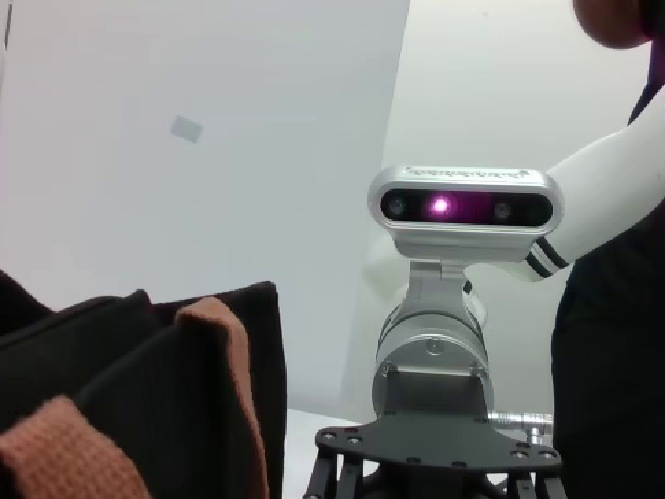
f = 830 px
point column 174, row 33 z-depth: 31.6in
point column 118, row 107–point column 51, row 124 distance: 2.7in
lens-to-point column 51, row 124 distance: 32.0in
farther from viewpoint point column 118, row 107 vs point column 542, row 89: point column 542, row 89
